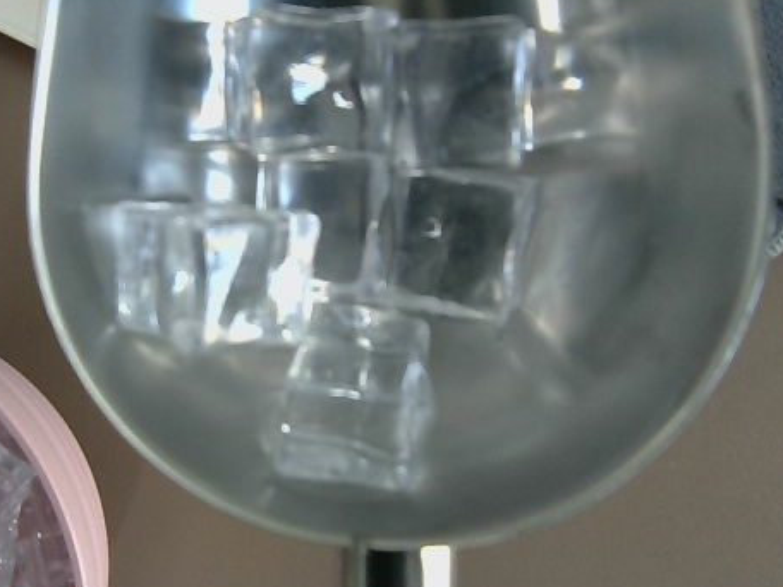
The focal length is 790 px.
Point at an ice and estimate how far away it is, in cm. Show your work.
Location: (354, 412)
Edge pixels: (284, 388), (432, 405)
Size in the image = sqrt((432 - 284)**2 + (405 - 388)**2) = 149 px
True size ~ 1.8 cm
Depth = focal length * true size / size in the image = 790 * 1.8 / 149 = 9.5 cm
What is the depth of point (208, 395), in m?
0.097
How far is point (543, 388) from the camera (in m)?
0.109
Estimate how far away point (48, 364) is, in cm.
33.4
